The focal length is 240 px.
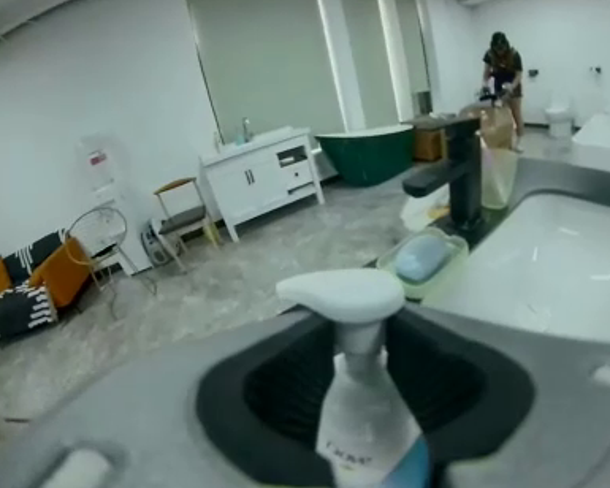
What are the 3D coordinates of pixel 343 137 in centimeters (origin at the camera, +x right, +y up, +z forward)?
(34.8, 102.1, 210.9)

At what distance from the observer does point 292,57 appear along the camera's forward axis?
2.21 meters

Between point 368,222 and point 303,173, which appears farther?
point 303,173

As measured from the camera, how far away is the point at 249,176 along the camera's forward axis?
2.04m

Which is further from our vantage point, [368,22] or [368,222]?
[368,22]

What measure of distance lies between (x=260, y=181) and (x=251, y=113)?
0.90 metres

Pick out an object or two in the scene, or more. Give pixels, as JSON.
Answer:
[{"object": "bottle", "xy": [371, 438]}]

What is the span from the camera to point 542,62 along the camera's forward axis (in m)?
1.94

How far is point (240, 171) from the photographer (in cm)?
199.1

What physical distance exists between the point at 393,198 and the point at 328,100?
1.56 metres

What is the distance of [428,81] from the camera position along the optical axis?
117.68 inches

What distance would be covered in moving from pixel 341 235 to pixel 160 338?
1.42 metres

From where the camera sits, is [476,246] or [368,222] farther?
[368,222]

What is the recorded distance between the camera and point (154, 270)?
217.8cm

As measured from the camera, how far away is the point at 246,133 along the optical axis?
87.22 inches

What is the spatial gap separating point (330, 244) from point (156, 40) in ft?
8.21

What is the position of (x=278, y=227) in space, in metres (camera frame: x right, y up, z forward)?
(-0.251, 0.150, 2.251)

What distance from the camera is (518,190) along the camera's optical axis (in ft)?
1.18
